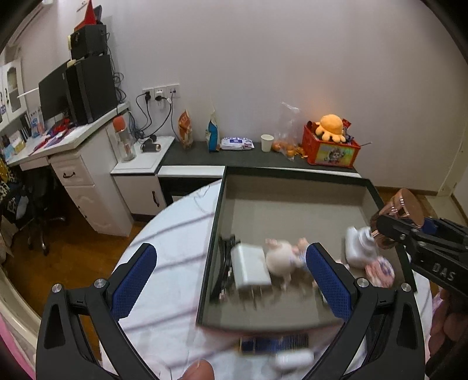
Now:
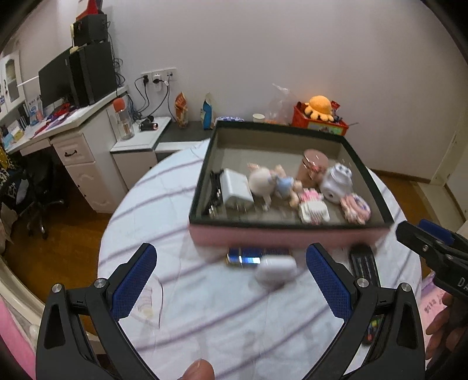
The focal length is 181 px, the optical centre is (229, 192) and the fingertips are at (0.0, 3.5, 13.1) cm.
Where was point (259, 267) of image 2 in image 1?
[275, 361]
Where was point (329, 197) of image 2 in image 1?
[353, 264]
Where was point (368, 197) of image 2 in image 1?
[392, 258]
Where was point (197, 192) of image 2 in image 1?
[206, 275]
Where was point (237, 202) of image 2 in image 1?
[252, 288]
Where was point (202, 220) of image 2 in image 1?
[213, 326]
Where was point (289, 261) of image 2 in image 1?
[307, 356]
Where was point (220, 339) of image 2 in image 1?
out of view
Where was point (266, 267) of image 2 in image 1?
[281, 365]
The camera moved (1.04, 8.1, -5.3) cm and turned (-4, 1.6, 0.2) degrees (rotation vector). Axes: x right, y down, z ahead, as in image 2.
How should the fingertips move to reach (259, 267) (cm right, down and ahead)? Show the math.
Same point in image 1: (275, 361)
Lens distortion: too large to triangulate
Estimated depth ≈ 17.8 cm
Right of the camera ≈ 3.2 cm
Down from the camera ≈ 8.0 cm
From the fingertips = (right, down, depth) - fingertips = (3.2, 8.0, 17.8) - (0.0, 3.5, 13.1) = (3.2, 4.5, 4.7) cm
Is that point where the fingertips would close? no
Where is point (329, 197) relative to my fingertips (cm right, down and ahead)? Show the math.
Same point in image 1: (353, 264)
Lens distortion: too large to triangulate
Estimated depth ≈ 26.5 cm
Right of the camera ≈ 16.4 cm
Down from the camera ≈ 0.9 cm
From the fingertips = (right, down, depth) - fingertips = (16.4, 0.9, 26.5) - (0.0, 3.5, 13.1) = (16.4, -2.6, 13.4) cm
Is that point where the fingertips would close? no
